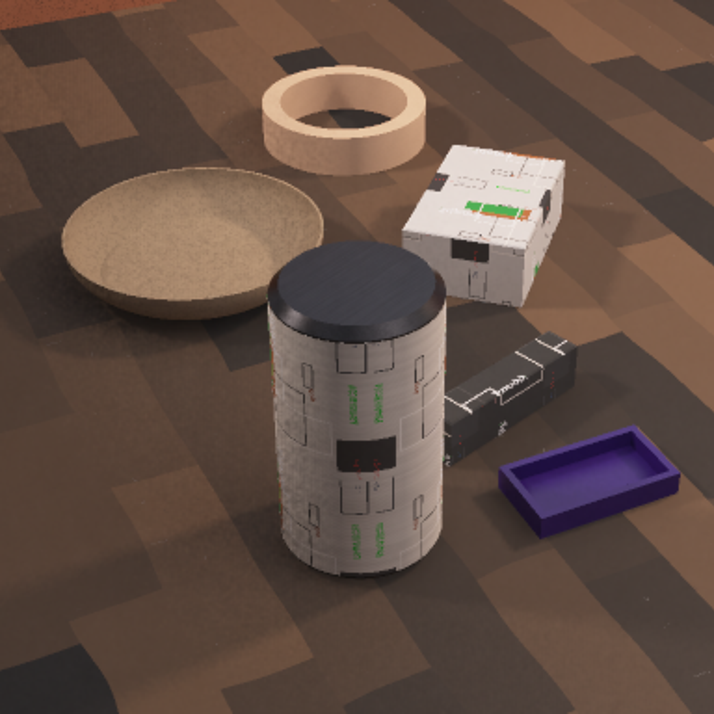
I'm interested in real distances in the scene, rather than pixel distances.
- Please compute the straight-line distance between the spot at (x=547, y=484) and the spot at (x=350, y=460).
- About 11.7 cm.
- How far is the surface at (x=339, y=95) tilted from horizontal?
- About 90 degrees.
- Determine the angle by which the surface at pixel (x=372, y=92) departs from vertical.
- About 0 degrees.
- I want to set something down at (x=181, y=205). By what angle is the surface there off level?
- About 40 degrees.
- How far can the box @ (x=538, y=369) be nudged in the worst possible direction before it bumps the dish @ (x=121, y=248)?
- About 11.9 cm.
